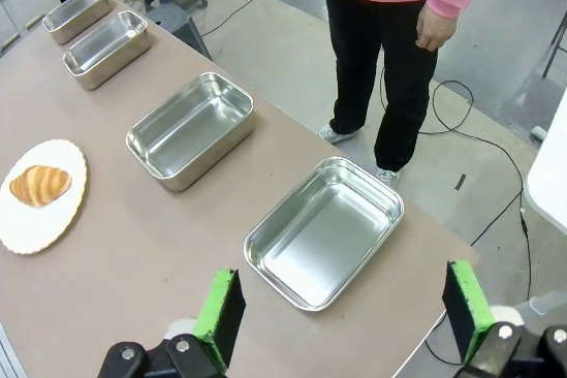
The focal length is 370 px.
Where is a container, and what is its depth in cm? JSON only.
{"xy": [313, 244], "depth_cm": 48.2}
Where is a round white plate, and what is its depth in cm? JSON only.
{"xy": [28, 228], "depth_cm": 47.8}
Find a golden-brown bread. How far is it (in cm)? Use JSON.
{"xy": [39, 185], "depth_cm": 48.5}
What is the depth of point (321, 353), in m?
0.408
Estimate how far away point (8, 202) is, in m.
0.500
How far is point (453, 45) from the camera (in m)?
1.986
